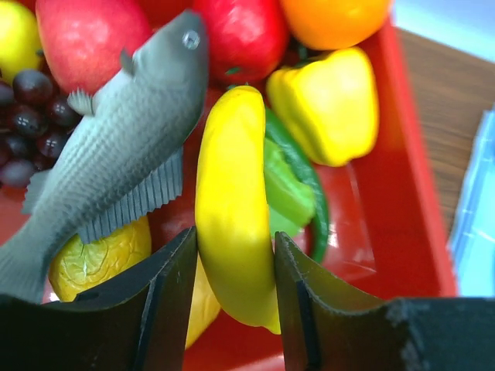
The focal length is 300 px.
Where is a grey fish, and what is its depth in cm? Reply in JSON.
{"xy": [116, 171], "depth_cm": 15.5}
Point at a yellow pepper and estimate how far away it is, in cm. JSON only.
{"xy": [323, 100], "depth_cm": 21.6}
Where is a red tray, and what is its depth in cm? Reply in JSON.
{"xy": [399, 210], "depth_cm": 23.5}
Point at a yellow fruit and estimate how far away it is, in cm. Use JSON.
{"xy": [81, 266], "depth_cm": 17.5}
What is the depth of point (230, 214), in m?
0.135
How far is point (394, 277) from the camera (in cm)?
25.2
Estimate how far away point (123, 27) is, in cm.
18.9
